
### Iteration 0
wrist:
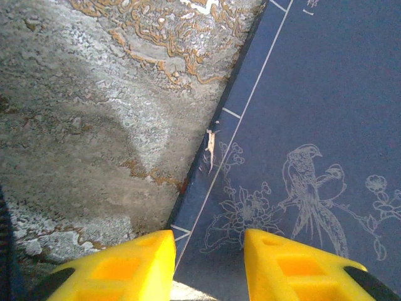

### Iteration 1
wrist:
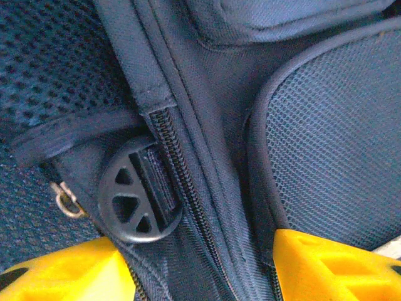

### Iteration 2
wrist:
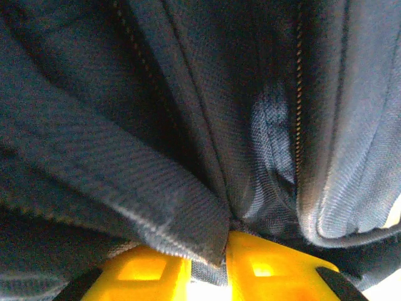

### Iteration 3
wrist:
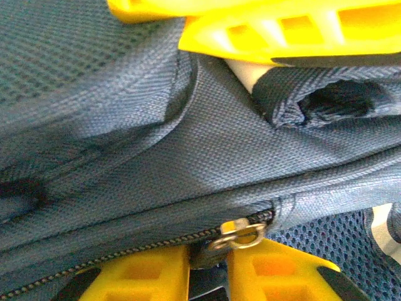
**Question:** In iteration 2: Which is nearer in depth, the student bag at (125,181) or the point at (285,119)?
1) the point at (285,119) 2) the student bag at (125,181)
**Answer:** 2

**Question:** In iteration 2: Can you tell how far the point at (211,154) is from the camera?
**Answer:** 3 inches

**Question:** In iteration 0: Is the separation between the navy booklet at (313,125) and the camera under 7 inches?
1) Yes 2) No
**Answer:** 1

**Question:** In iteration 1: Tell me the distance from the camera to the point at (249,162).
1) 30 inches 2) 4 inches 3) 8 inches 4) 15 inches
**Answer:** 2

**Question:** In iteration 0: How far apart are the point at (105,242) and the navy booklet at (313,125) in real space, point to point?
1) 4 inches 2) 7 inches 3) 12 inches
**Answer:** 1

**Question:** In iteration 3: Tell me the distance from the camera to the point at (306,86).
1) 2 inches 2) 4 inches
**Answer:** 1

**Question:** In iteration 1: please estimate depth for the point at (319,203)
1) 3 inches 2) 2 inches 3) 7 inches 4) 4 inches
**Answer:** 4

